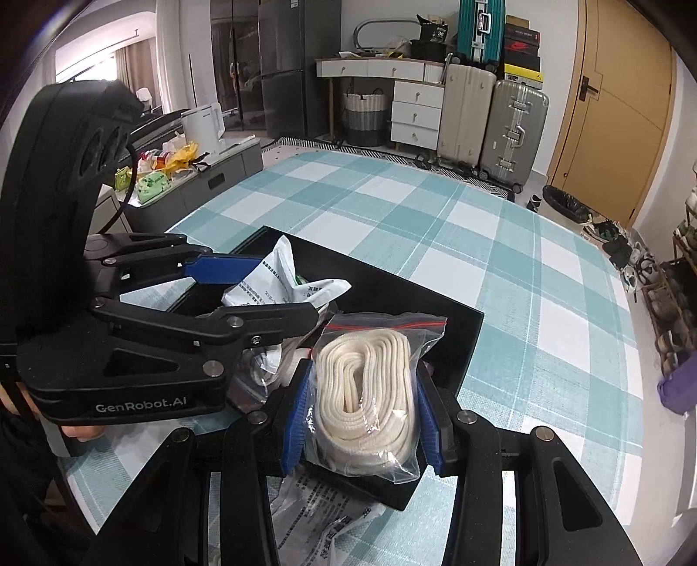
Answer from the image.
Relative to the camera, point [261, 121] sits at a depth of 2118 mm.
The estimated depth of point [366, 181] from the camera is 418 mm.
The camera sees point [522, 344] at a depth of 221 mm.
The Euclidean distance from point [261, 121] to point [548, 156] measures 2646 mm.
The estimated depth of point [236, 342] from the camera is 96 mm.
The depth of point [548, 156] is 1476 mm.
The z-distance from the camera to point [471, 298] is 257 mm.
